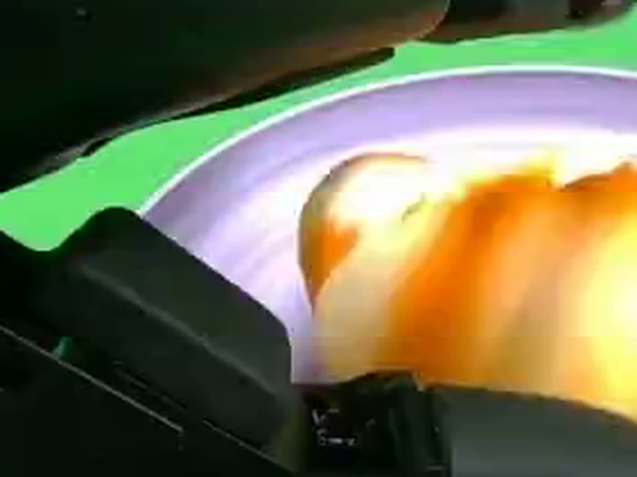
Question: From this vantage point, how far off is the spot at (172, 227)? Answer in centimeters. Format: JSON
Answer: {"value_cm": 22.9}

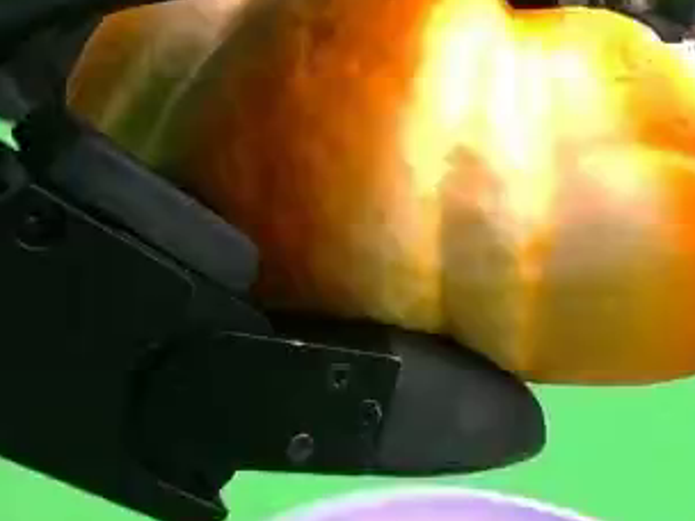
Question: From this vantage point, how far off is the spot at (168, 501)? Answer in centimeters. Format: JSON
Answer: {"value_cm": 9.4}

